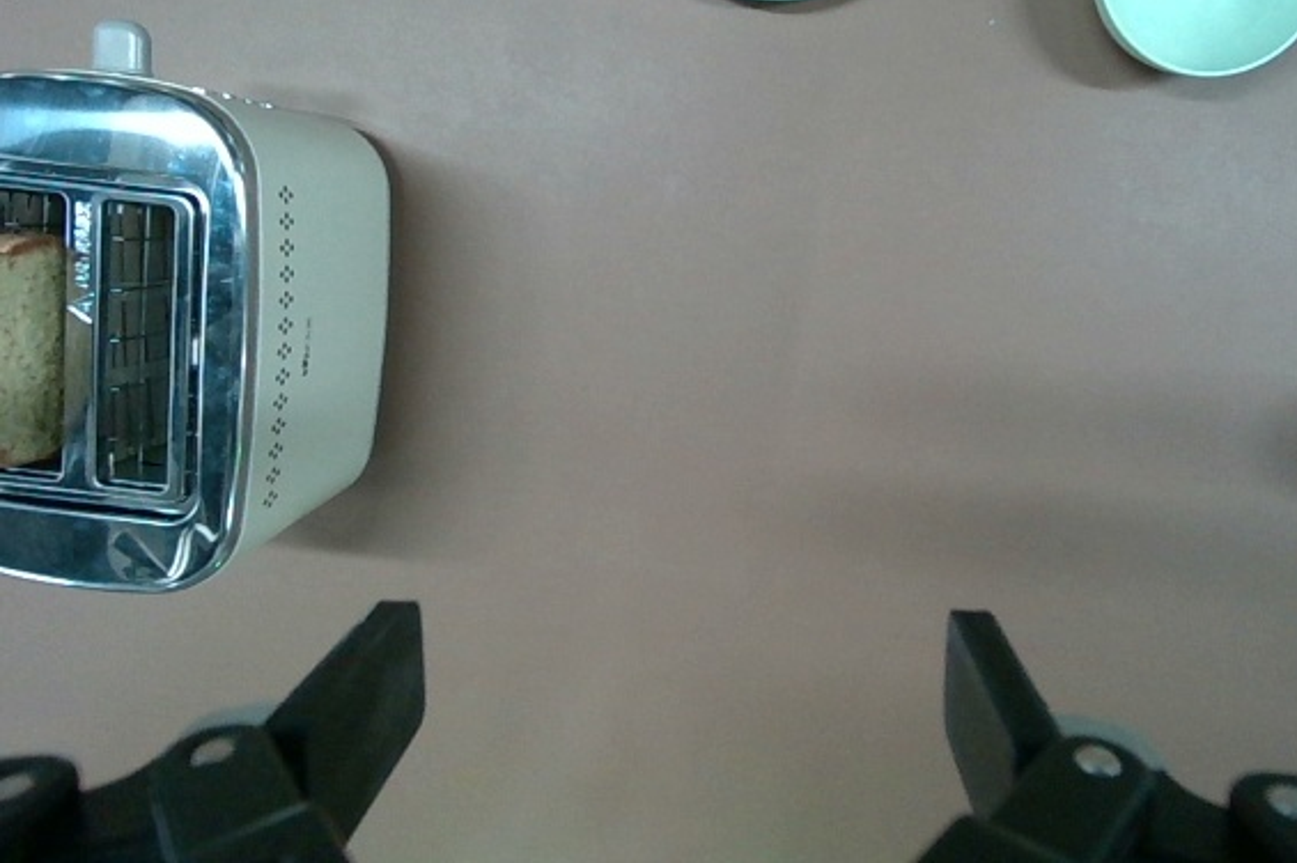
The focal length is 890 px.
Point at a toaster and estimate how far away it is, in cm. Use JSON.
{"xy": [216, 219], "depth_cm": 41.2}
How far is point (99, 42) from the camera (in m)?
0.46
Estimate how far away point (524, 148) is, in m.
0.58
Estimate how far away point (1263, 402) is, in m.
0.59
